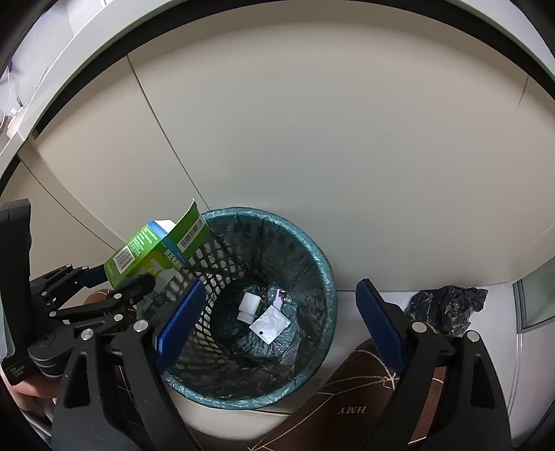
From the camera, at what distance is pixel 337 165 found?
0.692 feet

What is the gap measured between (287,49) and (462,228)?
344mm

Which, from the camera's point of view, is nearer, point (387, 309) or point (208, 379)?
point (387, 309)

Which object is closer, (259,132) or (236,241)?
(259,132)

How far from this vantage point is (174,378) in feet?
0.624

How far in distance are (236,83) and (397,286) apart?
59.9 centimetres

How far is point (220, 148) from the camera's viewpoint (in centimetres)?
21.5

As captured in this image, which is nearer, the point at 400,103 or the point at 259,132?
the point at 400,103

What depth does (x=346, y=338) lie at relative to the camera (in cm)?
54.1

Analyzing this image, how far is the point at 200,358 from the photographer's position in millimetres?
284

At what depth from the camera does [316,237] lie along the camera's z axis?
348mm

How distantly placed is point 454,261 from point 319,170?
0.392 metres

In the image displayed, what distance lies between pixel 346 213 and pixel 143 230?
0.245 metres

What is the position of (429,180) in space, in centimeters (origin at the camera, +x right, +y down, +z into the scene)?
(16.6, -5.2, 19.6)

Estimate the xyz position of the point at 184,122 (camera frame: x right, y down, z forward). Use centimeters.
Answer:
(-10.2, -10.8, 18.7)

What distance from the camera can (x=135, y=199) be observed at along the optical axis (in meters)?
0.326

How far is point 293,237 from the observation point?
0.930ft

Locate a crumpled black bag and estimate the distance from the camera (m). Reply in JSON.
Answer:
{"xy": [447, 305], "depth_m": 0.486}
